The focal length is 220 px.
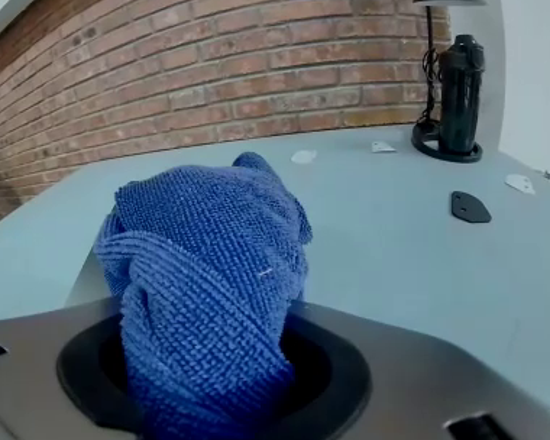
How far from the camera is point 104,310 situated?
6.6 cm

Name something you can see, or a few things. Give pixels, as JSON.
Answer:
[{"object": "bunched cloth", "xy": [207, 280]}]

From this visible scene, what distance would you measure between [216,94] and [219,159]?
0.207 meters

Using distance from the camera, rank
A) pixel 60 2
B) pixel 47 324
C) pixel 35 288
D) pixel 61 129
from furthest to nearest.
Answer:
pixel 61 129 → pixel 60 2 → pixel 35 288 → pixel 47 324

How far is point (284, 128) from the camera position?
584 millimetres

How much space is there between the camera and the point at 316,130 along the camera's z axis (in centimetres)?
59.0

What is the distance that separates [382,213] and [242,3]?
1.870ft

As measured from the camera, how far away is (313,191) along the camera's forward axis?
337 millimetres

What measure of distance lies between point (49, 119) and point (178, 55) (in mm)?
641

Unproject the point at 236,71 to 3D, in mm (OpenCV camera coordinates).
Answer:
(-86, -390, 487)

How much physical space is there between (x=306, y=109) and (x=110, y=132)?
0.651 metres

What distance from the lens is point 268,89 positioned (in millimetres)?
518

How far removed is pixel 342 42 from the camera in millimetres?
452

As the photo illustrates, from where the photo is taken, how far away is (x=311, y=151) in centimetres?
46.9

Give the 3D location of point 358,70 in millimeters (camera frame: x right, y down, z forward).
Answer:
(239, -376, 494)

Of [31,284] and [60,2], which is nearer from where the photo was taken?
[31,284]

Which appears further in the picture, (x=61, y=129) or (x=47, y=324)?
(x=61, y=129)

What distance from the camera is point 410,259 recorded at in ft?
0.723
